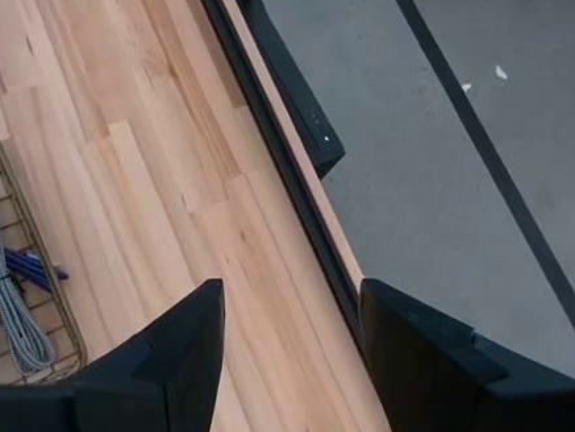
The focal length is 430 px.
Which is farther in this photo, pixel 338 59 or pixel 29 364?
pixel 338 59

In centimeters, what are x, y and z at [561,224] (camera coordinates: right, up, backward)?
(96.1, -3.1, -157.7)

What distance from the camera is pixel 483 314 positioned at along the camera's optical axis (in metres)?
1.42

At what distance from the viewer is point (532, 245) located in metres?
1.53

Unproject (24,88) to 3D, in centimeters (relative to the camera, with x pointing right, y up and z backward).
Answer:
(-28.4, 13.7, -44.3)

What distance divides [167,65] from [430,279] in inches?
45.65

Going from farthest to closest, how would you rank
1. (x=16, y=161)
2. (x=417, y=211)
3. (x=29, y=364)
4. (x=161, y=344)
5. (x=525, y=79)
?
(x=525, y=79) > (x=417, y=211) > (x=16, y=161) > (x=29, y=364) > (x=161, y=344)

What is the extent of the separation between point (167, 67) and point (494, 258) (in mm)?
1328

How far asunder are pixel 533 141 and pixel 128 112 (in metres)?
1.61

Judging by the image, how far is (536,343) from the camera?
4.697 ft

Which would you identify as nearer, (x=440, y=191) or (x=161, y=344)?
(x=161, y=344)

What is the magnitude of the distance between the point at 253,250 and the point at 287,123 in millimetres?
151

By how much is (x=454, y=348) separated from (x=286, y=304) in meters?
0.39

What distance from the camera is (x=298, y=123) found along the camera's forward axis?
0.94 meters

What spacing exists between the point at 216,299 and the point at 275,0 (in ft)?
5.51

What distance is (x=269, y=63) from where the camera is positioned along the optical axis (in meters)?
0.97

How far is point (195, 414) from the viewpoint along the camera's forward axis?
7.3 centimetres

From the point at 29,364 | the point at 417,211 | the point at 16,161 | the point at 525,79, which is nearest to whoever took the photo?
the point at 29,364

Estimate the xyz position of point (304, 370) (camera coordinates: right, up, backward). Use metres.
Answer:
(0.017, -0.157, -0.437)

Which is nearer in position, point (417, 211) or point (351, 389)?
point (351, 389)

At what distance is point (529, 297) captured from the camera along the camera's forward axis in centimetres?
147.0

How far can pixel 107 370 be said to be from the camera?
0.193 feet

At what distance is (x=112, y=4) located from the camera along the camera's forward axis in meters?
0.49
